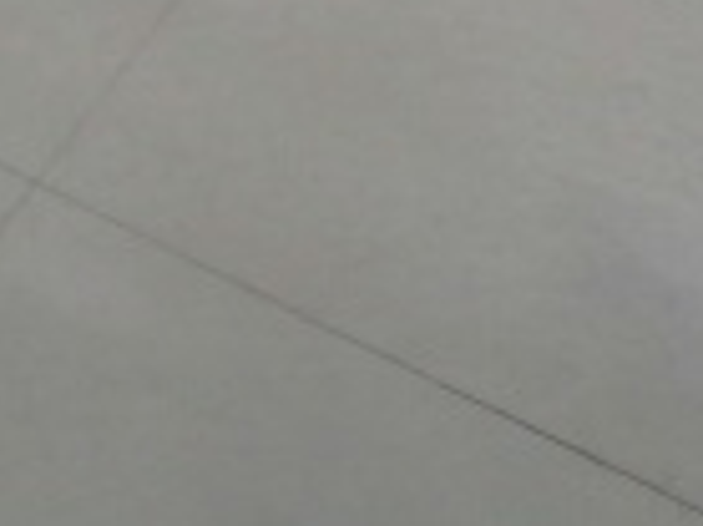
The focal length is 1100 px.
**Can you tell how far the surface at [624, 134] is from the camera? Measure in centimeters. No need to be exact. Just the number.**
20

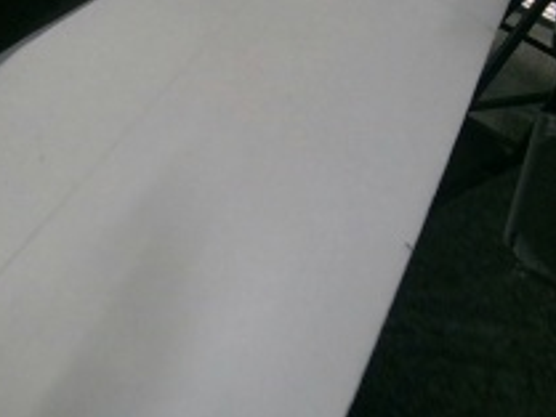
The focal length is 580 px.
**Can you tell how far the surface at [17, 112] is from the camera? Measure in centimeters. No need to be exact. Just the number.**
19

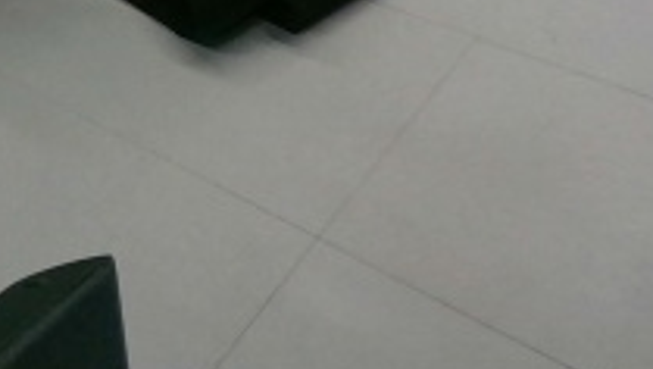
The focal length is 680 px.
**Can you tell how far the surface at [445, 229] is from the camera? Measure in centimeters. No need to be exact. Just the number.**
19

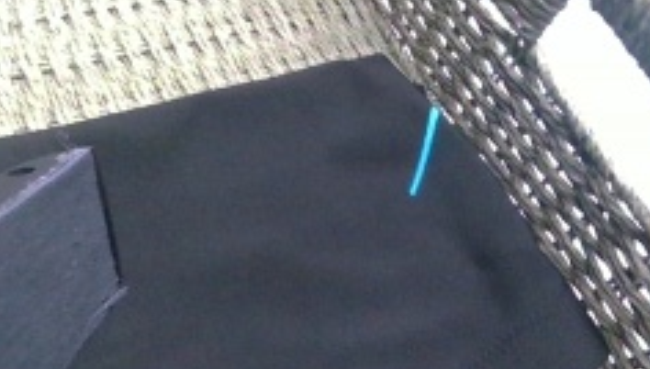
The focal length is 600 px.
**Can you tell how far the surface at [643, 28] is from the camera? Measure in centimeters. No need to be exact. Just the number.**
17

